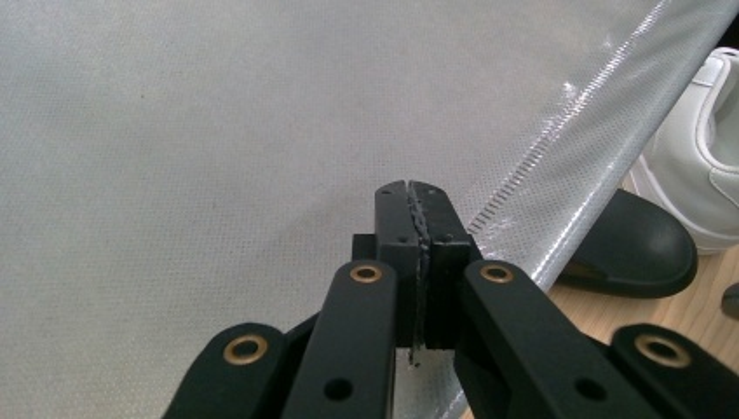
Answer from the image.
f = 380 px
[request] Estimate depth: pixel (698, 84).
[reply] About 0.279 m.
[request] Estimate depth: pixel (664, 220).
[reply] About 0.297 m.
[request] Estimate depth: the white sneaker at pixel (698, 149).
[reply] About 0.272 m.
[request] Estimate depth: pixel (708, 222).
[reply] About 0.280 m.
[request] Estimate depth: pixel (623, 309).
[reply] About 0.298 m.
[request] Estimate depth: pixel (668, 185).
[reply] About 0.295 m.
